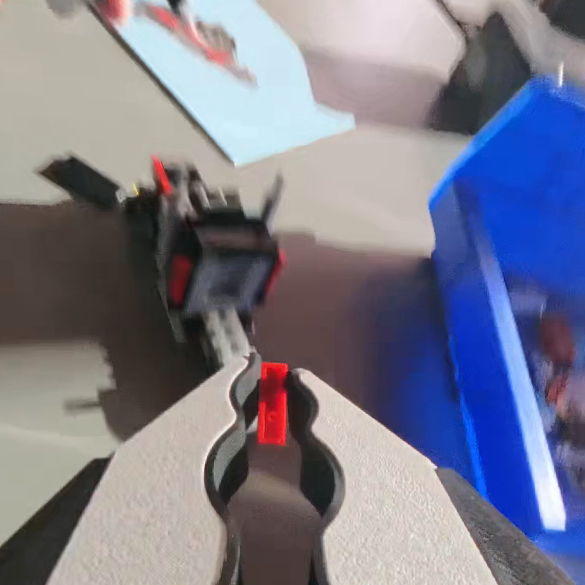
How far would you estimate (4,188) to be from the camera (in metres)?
0.250

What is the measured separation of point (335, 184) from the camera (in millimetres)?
349

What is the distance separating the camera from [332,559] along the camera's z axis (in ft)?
0.228

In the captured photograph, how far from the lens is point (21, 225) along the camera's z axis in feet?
0.789

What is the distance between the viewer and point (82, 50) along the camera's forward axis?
33.1 centimetres
